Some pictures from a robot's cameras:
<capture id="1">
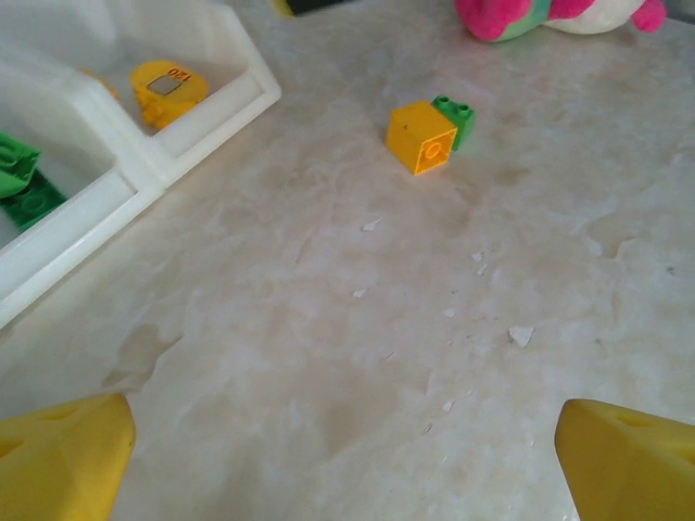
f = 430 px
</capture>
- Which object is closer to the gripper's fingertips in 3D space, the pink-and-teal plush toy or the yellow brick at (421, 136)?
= yellow brick
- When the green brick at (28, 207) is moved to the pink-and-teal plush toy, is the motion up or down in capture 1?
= up
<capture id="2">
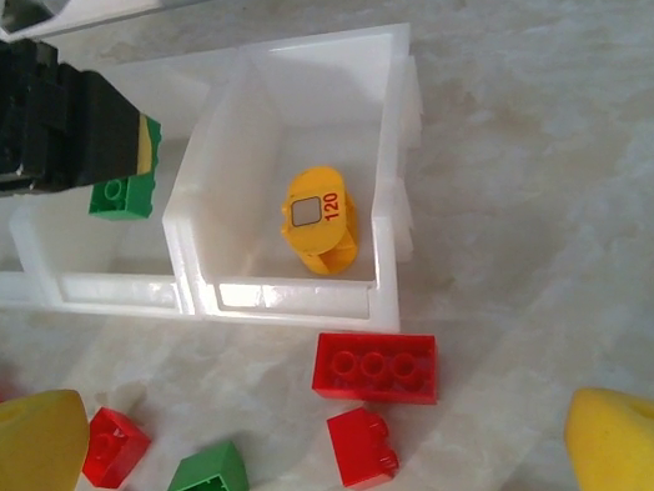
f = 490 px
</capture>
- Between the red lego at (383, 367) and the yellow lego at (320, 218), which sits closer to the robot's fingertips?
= red lego
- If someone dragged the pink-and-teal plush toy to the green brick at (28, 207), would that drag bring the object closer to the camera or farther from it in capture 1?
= closer
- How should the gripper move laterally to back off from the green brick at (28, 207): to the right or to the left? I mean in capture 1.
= right
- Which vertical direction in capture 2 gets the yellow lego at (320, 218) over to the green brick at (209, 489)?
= down
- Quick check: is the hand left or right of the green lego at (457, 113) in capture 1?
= left
